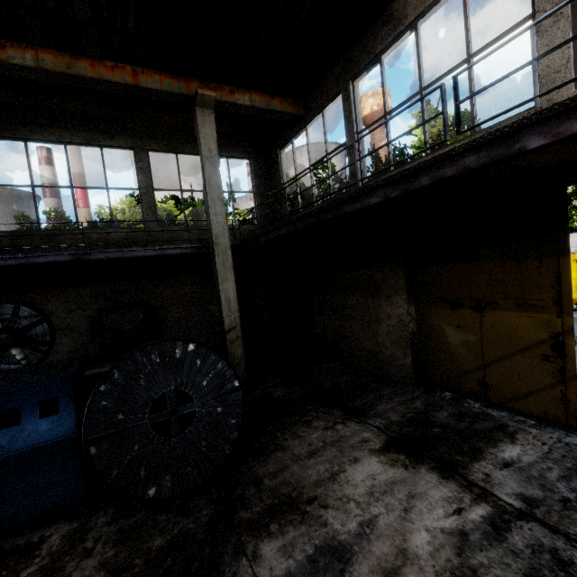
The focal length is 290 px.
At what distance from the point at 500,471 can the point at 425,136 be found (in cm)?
584

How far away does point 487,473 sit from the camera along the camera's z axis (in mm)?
3916

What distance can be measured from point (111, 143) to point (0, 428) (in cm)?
857

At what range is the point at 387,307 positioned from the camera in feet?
23.5

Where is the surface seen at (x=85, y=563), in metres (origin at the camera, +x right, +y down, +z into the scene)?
(-2.31, 3.13, 3.28)

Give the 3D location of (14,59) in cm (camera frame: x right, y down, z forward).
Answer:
(-553, -462, 583)

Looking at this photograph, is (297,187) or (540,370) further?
(297,187)

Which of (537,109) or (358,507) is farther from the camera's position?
(358,507)

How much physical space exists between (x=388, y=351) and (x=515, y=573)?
4.78 meters

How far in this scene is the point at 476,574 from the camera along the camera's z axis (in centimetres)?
272

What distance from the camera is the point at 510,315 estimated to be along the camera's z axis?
510 centimetres

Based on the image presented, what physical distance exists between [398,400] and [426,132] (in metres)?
5.57

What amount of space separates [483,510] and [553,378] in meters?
2.66

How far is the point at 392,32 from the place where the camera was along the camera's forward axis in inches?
238

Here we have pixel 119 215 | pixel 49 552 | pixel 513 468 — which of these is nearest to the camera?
pixel 49 552

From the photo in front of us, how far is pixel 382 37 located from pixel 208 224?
5.87m

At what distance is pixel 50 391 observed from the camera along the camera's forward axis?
4207 mm

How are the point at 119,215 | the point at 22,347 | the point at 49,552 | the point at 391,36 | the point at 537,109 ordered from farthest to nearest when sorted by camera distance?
the point at 119,215 > the point at 22,347 > the point at 391,36 > the point at 49,552 > the point at 537,109

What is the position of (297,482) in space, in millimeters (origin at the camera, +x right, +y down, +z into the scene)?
(136, 2794, 4148)

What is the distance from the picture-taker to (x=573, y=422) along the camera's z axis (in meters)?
4.53

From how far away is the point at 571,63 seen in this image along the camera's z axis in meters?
3.82

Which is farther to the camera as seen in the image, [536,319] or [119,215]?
[119,215]

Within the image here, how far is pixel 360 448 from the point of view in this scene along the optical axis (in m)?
4.75
